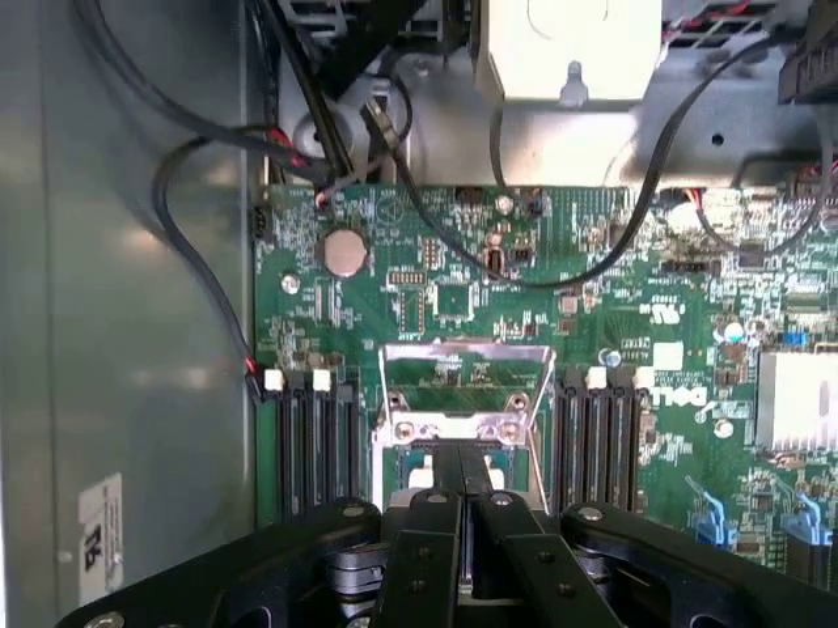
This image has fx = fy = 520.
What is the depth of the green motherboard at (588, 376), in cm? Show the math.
Real size: about 21.1 cm
Opposite edges: (284, 375), (781, 377)
Apparent size = sqrt((781 - 284)^2 + (377 - 375)^2) = 497 px
Depth = focal length * real size / apparent size = 520 * 21.1 / 497 = 22.1 cm
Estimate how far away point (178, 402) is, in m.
0.166
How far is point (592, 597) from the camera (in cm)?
7.2
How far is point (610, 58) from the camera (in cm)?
14.3
